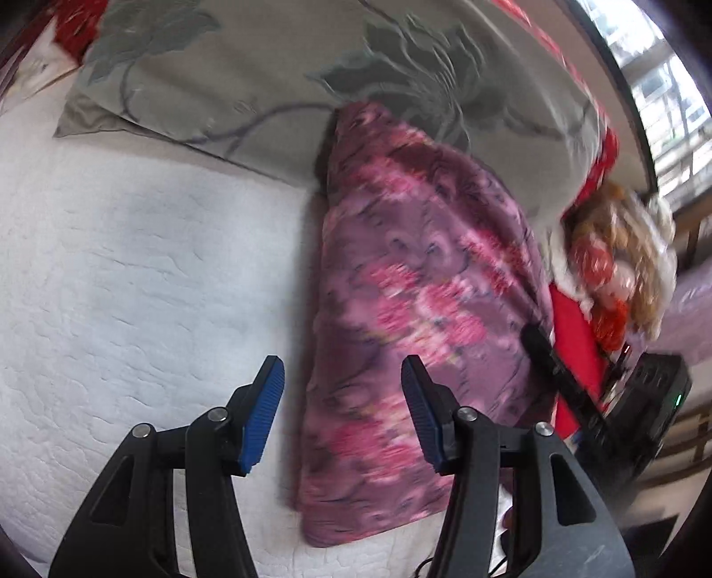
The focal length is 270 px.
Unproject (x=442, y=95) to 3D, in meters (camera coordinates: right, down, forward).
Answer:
(0.096, -0.191, 0.205)

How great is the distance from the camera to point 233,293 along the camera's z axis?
7.35 inches

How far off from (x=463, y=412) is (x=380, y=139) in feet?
0.678

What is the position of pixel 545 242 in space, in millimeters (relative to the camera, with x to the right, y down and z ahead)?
(561, -133, 603)

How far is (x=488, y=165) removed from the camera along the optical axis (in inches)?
10.14

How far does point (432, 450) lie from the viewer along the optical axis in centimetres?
6.8

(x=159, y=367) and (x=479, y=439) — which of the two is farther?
(x=159, y=367)

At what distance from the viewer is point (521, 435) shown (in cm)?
6.4

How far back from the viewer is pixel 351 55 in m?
0.174

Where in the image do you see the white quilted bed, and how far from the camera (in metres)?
(134,289), 0.156 metres

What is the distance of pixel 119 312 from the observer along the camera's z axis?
0.146m

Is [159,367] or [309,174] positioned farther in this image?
[309,174]

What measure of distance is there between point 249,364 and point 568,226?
1022 millimetres

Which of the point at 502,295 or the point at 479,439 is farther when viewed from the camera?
the point at 502,295

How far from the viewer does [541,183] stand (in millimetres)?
268

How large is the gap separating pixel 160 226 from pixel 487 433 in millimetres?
237

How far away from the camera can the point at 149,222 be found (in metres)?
0.174

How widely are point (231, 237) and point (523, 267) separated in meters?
0.241
